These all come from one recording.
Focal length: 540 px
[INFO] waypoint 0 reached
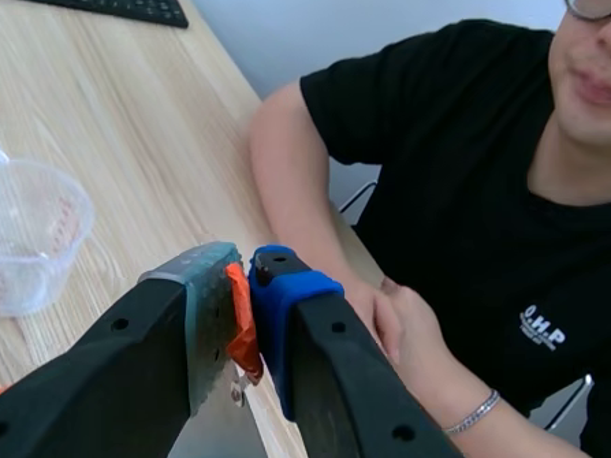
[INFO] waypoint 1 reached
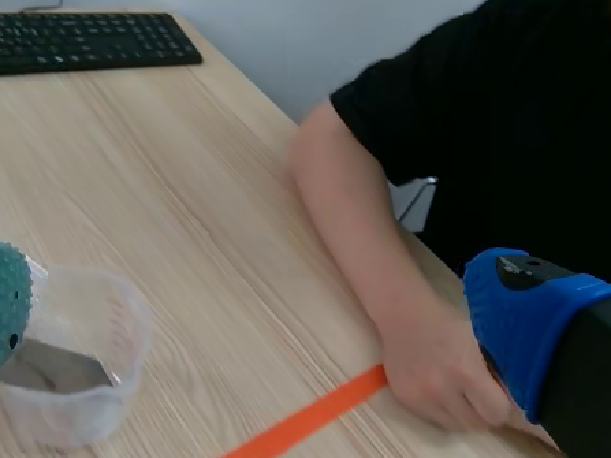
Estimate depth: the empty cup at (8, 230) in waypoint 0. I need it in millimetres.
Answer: ~425mm
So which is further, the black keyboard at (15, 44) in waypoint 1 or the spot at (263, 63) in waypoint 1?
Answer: The spot at (263, 63) in waypoint 1
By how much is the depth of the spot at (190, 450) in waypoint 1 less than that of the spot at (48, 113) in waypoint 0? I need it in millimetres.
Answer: 195mm
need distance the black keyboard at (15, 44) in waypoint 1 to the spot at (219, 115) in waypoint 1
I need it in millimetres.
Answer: ~250mm
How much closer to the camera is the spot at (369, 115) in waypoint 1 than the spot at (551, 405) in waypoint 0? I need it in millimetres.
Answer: 302mm
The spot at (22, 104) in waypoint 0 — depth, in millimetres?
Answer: ~540mm
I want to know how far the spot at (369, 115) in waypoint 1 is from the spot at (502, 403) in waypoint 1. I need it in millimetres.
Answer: ~310mm
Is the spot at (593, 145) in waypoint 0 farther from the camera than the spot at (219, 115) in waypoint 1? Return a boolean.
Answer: False
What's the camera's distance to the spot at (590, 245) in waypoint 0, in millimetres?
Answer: ~515mm
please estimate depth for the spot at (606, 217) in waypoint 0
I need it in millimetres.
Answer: ~500mm
